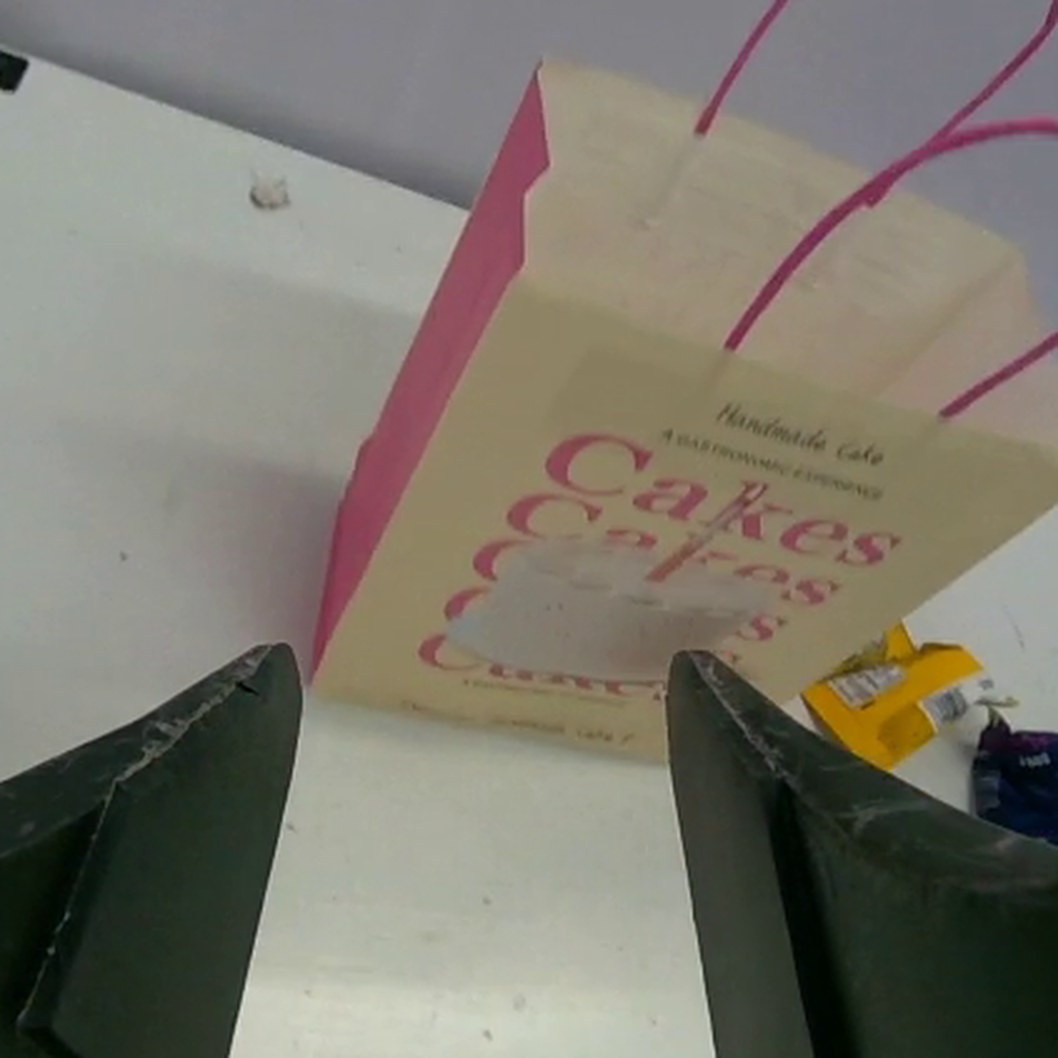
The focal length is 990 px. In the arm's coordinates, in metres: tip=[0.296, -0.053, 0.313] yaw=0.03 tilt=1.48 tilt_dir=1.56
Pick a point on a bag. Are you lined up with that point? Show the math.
Bag: at (591, 493)
Going straight down, the gripper lands at: (179, 995)
Error right in the picture ≈ 0.079 m
Error up in the picture ≈ 0.130 m
Picture right, in the arm's axes = (cos(yaw), sin(yaw)) = (cos(0.03), sin(0.03)) = (1.000, 0.030)
Picture up, in the arm's axes = (-sin(yaw), cos(yaw)) = (-0.030, 1.000)
Move = error right × picture right + error up × picture up = 0.079 × (1.000, 0.030) + 0.130 × (-0.030, 1.000) = (0.075, 0.132) m
Target = tip + move = (0.296, -0.053) + (0.075, 0.132) = (0.371, 0.079) m
Distance to move = √(0.075² + 0.132²) = 0.152 m
Lined up (within 0.02 m)? 0.152 ≥ 0.02, so no
